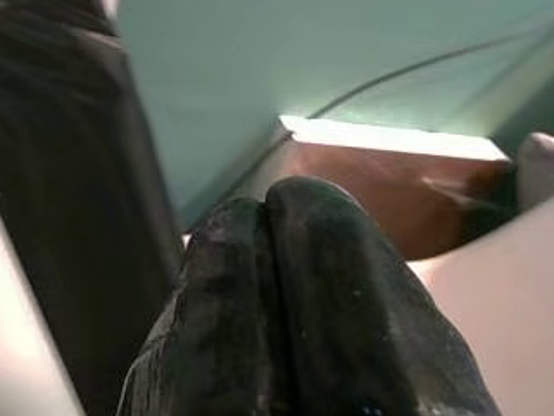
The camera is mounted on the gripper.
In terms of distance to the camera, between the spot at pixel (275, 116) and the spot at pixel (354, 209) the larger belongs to the spot at pixel (275, 116).
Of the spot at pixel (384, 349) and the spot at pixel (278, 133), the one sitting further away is the spot at pixel (278, 133).
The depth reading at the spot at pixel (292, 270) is 7.4 cm.
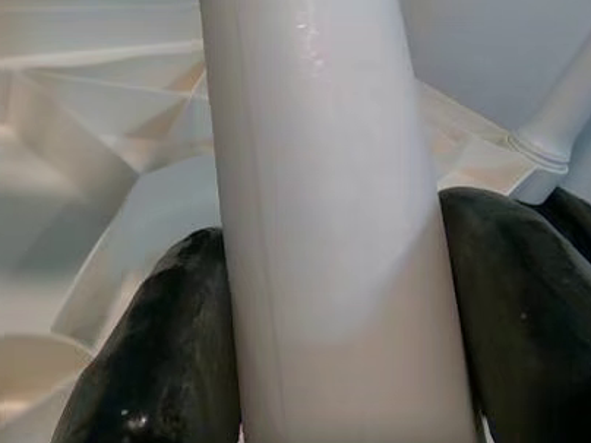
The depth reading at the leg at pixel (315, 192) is 8.0 cm.
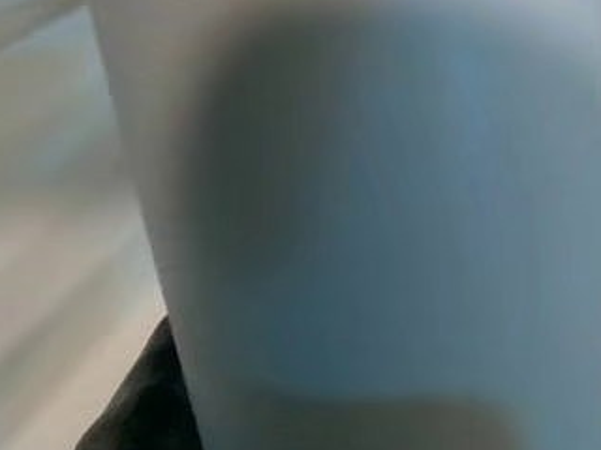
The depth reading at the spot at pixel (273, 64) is 6.1 cm.
